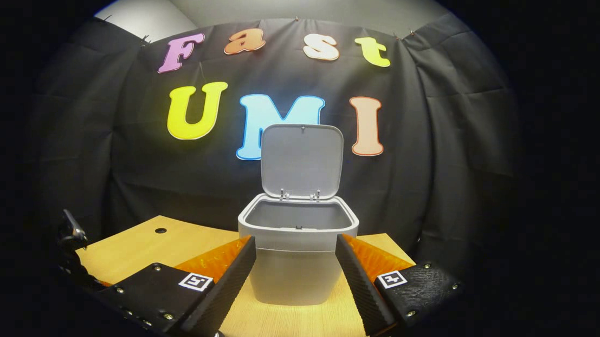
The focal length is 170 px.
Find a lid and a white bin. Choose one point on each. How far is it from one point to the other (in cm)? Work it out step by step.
Lid: pixel (302, 146), depth ~ 42.5 cm
White bin: pixel (294, 218), depth ~ 44.3 cm
Difference across the image ~ 21.4 cm
Depth difference = 44.3 - 42.5 = 1.8 cm
Total distance = sqrt(difference across the image**2 + depth difference**2) = sqrt(21.4**2 + 1.8**2) = 21.5 cm
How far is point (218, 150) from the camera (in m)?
0.66
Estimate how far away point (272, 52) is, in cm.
66.8
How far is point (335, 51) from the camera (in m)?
0.70
